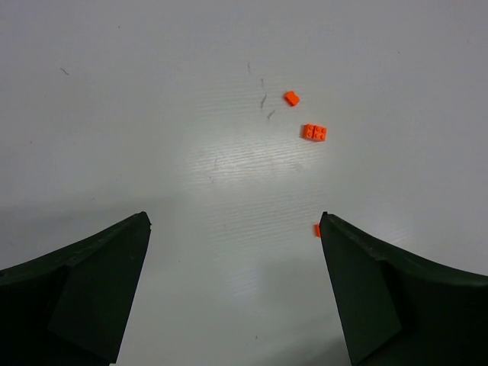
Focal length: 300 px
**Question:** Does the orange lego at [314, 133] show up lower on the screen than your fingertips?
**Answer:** No

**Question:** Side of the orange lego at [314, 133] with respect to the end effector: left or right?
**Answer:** Right

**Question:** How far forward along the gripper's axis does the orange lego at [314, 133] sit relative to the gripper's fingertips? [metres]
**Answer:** Approximately 0.189 metres

